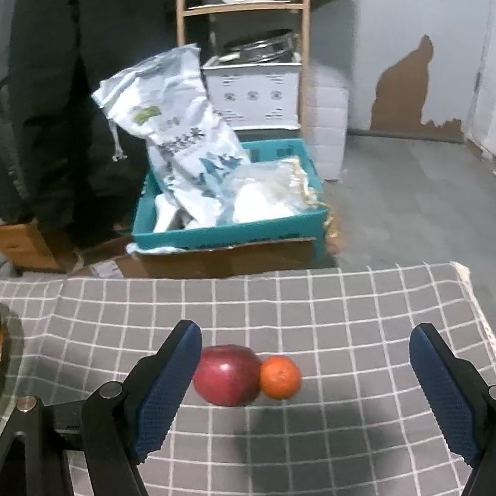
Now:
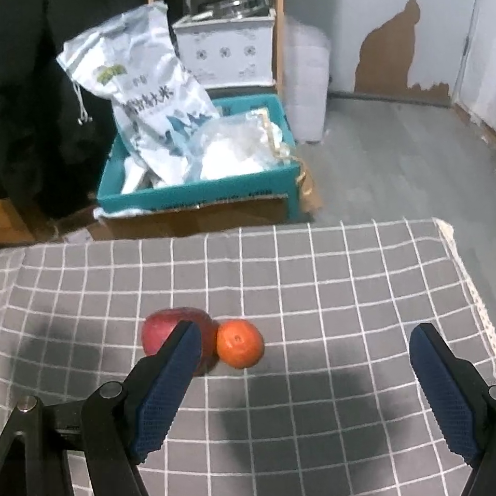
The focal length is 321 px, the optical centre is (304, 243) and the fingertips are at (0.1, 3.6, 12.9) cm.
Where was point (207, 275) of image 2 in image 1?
[248, 315]
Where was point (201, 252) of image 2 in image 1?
[241, 294]
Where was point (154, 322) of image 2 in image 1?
[207, 359]
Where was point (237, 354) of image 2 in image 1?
[280, 387]
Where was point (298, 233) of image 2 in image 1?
[330, 277]
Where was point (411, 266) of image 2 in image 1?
[431, 307]
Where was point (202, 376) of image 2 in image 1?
[244, 406]
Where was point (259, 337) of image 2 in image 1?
[298, 372]
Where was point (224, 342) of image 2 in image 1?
[268, 376]
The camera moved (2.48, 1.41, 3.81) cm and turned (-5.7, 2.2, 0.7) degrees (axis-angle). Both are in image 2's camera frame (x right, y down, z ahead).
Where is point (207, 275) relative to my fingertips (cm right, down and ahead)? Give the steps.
In image 1: (248, 315)
Lens distortion: small
With the camera's turn undone = (248, 315) rotated by (5.7, -2.2, -0.7) degrees = (237, 283)
Disparity in x = 237 − 207 = 30 px
Pixels from centre = 237 − 304 = -67 px
Depth = (focal length × move right − pixels from centre × move ahead) / disparity = (321 × 2.48 − (-67) × 3.81) / 30 = (796.08 − (-255.27)) / 30 = 1051.35 / 30 = 35.0 cm
Right of the camera ≈ -10.9 cm
Down from the camera ≈ 3.6 cm
From the fingertips = (right, down, depth) − fingertips = (-10.9, 3.6, 35.0) − (0.1, 3.6, 12.9) = (-11.0, 0.0, 22.1) cm
Would closing now pinch that exact spot? no
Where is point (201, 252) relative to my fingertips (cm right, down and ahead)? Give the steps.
In image 1: (241, 294)
Lens distortion: too large to triangulate
Estimated depth ≈ 34.8 cm
Right of the camera ≈ -11.6 cm
Down from the camera ≈ 1.0 cm
From the fingertips = (right, down, depth) − fingertips = (-11.6, 1.0, 34.8) − (0.1, 3.6, 12.9) = (-11.7, -2.6, 21.9) cm
Would closing now pinch that exact spot? no
